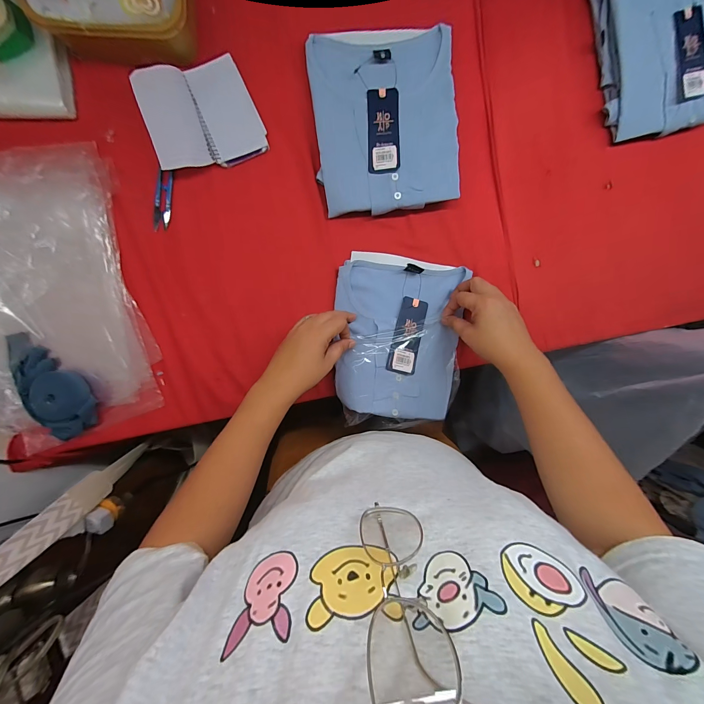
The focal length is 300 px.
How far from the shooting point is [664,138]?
508 mm

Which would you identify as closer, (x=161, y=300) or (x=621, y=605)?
(x=621, y=605)

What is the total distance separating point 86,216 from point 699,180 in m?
1.028

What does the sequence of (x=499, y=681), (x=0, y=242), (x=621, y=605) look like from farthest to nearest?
(x=0, y=242)
(x=621, y=605)
(x=499, y=681)

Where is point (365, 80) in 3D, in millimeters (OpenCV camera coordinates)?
(20, -402, 446)

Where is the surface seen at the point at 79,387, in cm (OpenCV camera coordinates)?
(-43.5, 5.7, 48.0)

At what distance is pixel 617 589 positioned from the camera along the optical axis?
19.6cm

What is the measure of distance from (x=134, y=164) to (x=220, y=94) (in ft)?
0.550

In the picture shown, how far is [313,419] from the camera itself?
670mm

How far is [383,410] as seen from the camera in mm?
473

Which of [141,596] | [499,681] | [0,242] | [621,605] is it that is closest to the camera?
[499,681]

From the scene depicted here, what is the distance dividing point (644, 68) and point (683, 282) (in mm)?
342

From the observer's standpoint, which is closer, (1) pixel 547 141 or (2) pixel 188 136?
(2) pixel 188 136

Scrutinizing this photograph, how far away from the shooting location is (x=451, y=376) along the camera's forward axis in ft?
1.669

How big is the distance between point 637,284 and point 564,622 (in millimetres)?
590

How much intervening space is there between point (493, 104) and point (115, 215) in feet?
2.030

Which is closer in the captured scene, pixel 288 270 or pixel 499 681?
pixel 499 681

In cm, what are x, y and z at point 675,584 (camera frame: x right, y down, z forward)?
(25.4, 18.3, 23.6)

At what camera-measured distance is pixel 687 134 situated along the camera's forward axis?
511mm

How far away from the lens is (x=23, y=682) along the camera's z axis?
318mm

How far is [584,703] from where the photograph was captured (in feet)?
0.466

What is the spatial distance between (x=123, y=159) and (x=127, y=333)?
266 millimetres

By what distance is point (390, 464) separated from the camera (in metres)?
0.328
